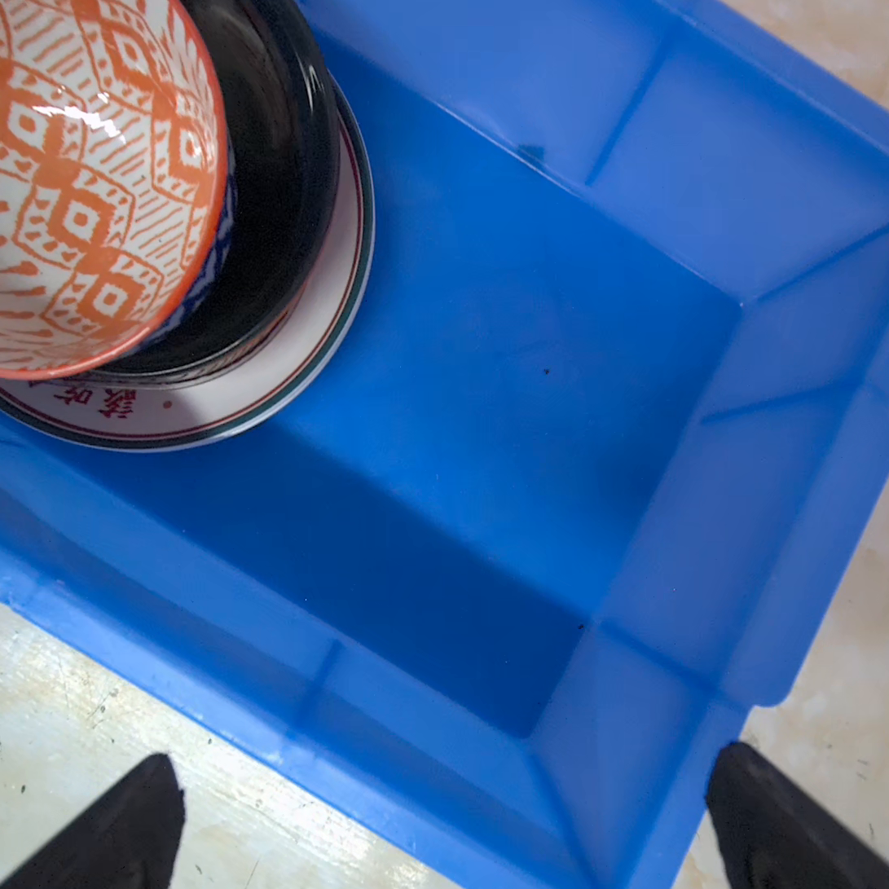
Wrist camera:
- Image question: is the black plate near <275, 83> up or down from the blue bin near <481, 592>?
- Up
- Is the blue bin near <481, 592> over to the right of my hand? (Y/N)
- Y
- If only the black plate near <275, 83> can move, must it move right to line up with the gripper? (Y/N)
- Y
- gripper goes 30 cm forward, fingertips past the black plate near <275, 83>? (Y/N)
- Y
